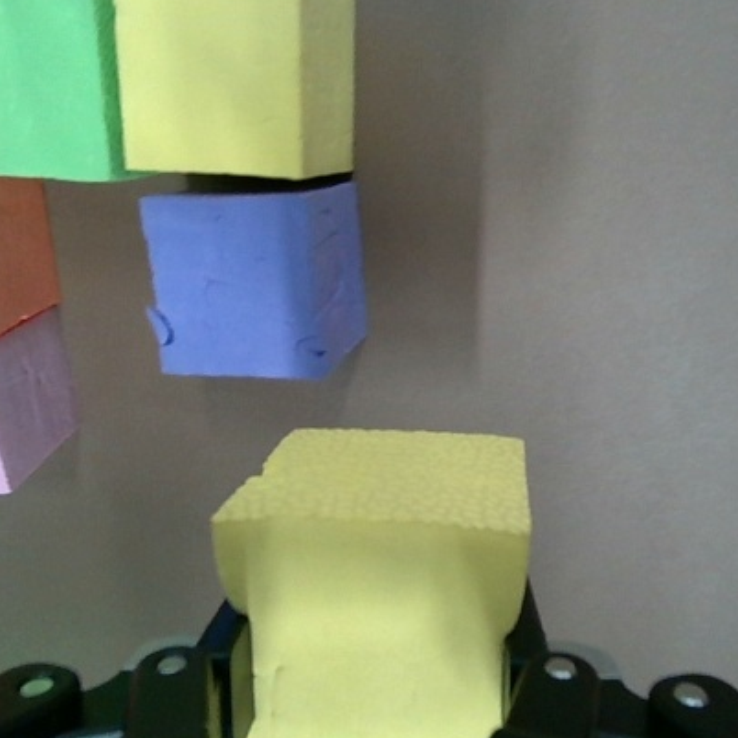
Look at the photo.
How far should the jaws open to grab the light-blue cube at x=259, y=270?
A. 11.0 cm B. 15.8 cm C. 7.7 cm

C. 7.7 cm

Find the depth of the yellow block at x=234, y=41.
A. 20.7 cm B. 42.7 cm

A. 20.7 cm

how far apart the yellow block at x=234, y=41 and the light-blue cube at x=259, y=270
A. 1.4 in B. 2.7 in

B. 2.7 in

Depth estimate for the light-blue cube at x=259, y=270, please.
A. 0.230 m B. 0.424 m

A. 0.230 m

